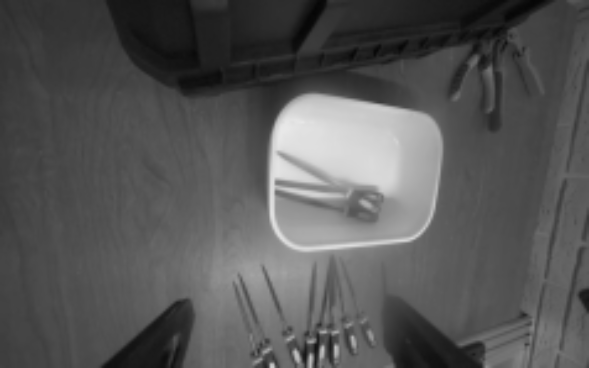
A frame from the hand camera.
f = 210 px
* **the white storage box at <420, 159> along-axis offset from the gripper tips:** 9.1 inches.
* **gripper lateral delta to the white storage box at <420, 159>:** 7.7 inches right.
